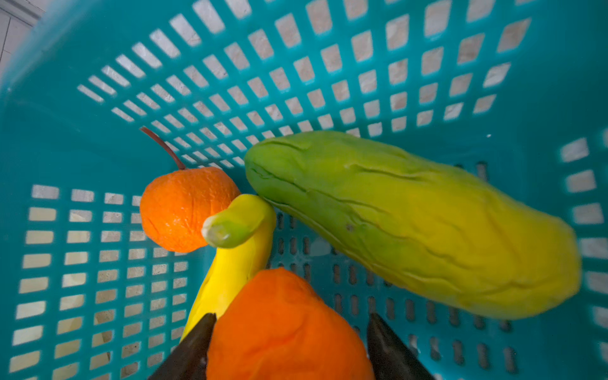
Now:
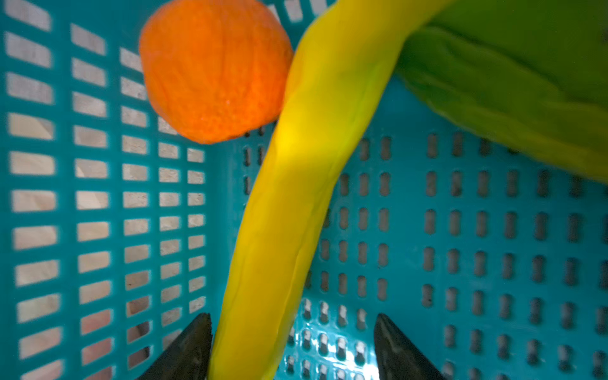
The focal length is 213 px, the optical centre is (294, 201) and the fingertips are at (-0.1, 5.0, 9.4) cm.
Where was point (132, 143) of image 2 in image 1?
[136, 253]
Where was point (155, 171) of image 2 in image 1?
[150, 268]
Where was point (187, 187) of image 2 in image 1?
[173, 275]
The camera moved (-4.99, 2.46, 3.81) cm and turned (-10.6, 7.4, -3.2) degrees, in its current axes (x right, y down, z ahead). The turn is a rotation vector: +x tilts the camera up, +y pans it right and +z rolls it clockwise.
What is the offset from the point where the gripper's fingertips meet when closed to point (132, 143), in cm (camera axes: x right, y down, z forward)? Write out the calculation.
Same point in image 1: (136, 253)
Lens distortion: small, but non-square pixels can throw off triangulation
Depth ≈ 9.2 cm
Right of the camera = (x - centre x) × depth / focal length = (132 - 294) × 9.2 / 213 = -7.0 cm
Down from the camera = (y - centre y) × depth / focal length = (143 - 201) × 9.2 / 213 = -2.5 cm
Offset = (right, down, depth) - fingertips = (-7.0, -2.5, 9.2) - (-0.1, 5.0, 9.4) = (-6.9, -7.5, -0.2) cm
If I closed now, would that point be between the fingertips? no
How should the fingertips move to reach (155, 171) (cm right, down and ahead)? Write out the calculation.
Same point in image 1: (150, 268)
Lens distortion: small, but non-square pixels can throw off triangulation
Depth ≈ 10.0 cm
Right of the camera = (x - centre x) × depth / focal length = (155 - 294) × 10.0 / 213 = -6.5 cm
Down from the camera = (y - centre y) × depth / focal length = (171 - 201) × 10.0 / 213 = -1.4 cm
Offset = (right, down, depth) - fingertips = (-6.5, -1.4, 10.0) - (-0.1, 5.0, 9.4) = (-6.4, -6.4, 0.6) cm
If I closed now, would that point be between the fingertips? no
